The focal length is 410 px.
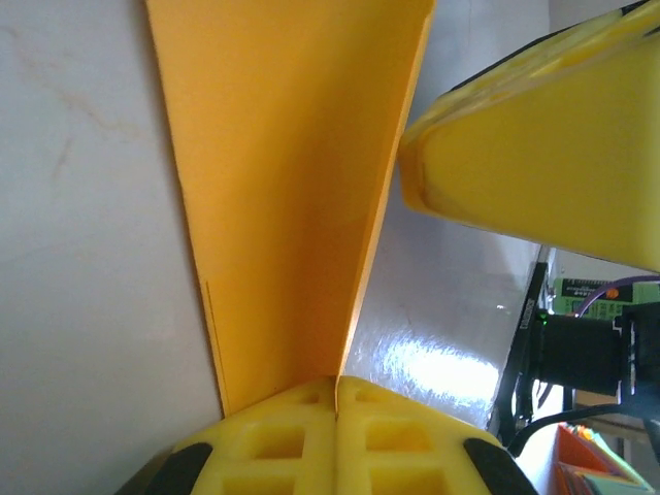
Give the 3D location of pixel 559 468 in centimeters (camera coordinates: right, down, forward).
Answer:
(35.7, 34.6, 62.6)

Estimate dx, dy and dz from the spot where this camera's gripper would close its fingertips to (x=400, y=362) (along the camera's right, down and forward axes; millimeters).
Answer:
(24, 7, 55)

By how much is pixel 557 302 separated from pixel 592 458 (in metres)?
0.294

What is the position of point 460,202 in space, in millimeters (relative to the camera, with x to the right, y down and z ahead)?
(23, -8, 71)

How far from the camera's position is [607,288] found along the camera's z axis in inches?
19.66

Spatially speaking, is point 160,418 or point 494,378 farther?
point 494,378

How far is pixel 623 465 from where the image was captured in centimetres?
59.8

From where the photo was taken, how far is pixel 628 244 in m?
0.061

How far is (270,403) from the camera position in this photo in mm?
77

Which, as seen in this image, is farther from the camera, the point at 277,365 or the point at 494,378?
the point at 494,378

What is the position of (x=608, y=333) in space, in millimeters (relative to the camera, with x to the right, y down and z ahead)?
(226, 70, 326)

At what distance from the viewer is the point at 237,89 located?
0.244 ft

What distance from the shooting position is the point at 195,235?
0.072m

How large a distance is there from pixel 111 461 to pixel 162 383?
0.043 feet

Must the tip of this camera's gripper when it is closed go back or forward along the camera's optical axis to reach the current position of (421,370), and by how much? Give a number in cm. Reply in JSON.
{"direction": "forward", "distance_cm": 7.3}

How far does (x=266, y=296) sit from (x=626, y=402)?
1.122ft

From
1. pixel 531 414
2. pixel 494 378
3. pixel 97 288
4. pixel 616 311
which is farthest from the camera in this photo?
pixel 616 311

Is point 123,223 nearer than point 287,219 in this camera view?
Yes

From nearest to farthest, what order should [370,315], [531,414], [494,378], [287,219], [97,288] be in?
1. [97,288]
2. [287,219]
3. [370,315]
4. [494,378]
5. [531,414]

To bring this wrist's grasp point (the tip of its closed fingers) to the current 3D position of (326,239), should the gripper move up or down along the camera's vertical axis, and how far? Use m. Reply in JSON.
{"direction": "up", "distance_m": 0.037}

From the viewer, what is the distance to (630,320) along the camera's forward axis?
0.321 meters

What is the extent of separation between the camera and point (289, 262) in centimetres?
8.9

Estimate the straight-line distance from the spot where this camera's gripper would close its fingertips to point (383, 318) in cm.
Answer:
4.7

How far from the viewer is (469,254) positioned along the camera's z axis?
0.216 metres

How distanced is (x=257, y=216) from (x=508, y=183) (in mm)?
47

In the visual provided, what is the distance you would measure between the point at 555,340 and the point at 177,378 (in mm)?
349
